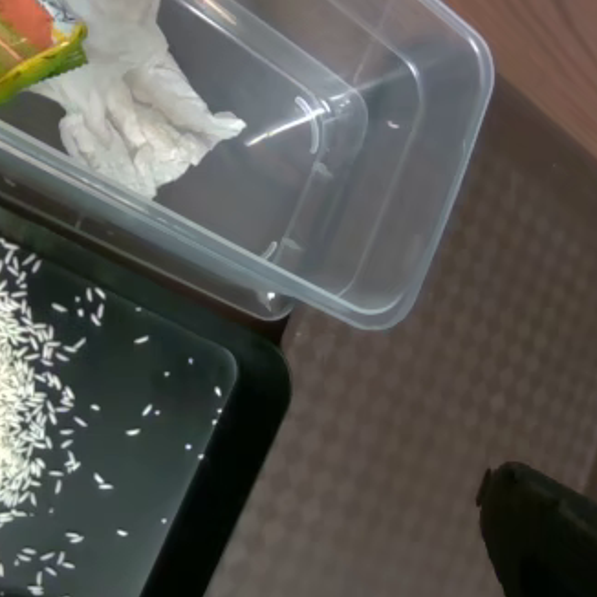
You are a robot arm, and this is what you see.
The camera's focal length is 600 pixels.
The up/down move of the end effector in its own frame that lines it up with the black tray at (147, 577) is 8 inches down.
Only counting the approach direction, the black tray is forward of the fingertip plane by 5 inches.
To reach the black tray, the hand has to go left.
